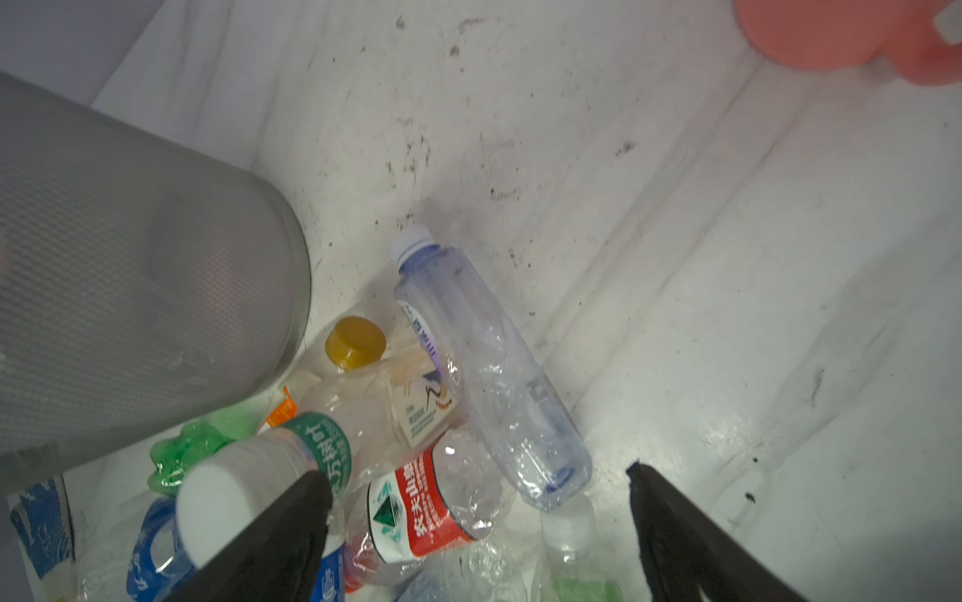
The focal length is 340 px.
1. If the white-capped bottle near column 234, row 500 and the pale cap near column 413, row 244 swapped places, which one would move leftward in the picture, the white-capped bottle near column 234, row 500 or the pale cap near column 413, row 244?
1. the pale cap
2. the white-capped bottle
1
2. Turn the image upside down: which of the pale cap near column 413, row 244 or the white-capped bottle near column 234, row 500 would now appear lower?
1. the pale cap
2. the white-capped bottle
1
3. Sweeping your eyes left to right across the picture, which one do you see second, the white-capped bottle near column 234, row 500 or the red-labelled bottle near column 432, row 500?
1. the red-labelled bottle
2. the white-capped bottle
1
4. If the red-labelled bottle near column 432, row 500 and the white-capped bottle near column 234, row 500 swapped places, would the red-labelled bottle near column 432, row 500 end up closer to the camera than it is now?
1. no
2. yes
2
